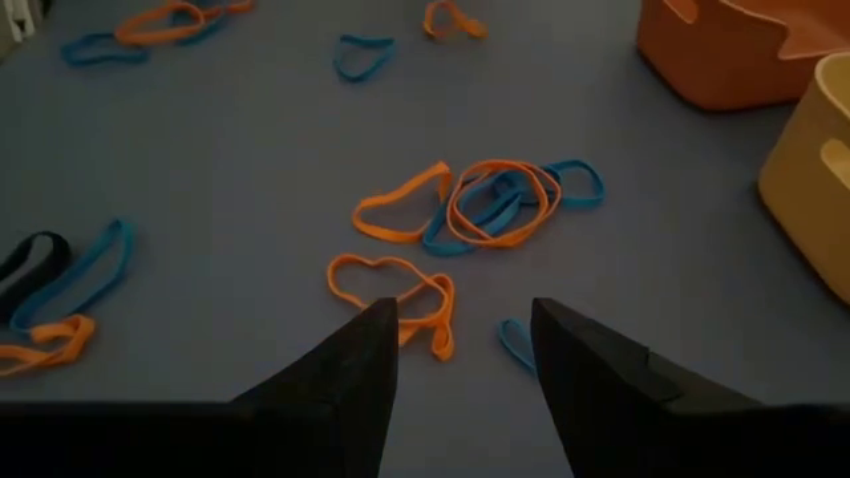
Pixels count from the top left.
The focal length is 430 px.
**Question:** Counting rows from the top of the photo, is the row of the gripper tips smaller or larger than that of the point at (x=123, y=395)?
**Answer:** smaller

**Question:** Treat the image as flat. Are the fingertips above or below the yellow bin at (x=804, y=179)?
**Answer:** below

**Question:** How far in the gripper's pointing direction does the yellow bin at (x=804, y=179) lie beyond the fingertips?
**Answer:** approximately 13.6 cm

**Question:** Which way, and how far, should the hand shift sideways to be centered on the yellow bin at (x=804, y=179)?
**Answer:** 19.5 cm to the right

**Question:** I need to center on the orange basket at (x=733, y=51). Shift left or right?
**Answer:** right

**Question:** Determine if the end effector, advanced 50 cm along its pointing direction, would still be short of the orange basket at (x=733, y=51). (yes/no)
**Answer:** no

